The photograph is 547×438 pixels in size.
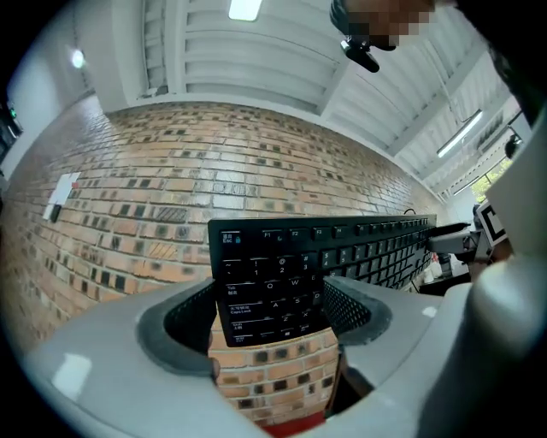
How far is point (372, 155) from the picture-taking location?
3.635 ft

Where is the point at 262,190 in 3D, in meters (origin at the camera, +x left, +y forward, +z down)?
(0.038, 0.502, -0.107)

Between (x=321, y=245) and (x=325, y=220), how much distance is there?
0.020 meters

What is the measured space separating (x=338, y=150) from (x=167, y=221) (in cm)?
111.5

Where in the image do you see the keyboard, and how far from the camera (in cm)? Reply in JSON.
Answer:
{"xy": [273, 274], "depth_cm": 8.9}

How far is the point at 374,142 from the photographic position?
60.56 inches

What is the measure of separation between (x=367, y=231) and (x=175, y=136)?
0.837 m

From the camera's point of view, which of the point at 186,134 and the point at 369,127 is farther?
the point at 369,127

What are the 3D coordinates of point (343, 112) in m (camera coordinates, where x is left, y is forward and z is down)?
(-0.857, 1.197, -1.275)

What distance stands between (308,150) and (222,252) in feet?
2.688

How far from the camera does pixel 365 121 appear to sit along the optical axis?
4.110 ft

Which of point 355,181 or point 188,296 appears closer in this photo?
point 188,296

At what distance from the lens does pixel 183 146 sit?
495 mm

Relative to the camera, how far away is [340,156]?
826mm

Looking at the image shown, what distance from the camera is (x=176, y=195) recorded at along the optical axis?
0.395 meters

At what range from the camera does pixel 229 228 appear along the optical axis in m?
0.085

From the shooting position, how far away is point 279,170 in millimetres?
576

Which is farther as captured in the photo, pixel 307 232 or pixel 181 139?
pixel 181 139
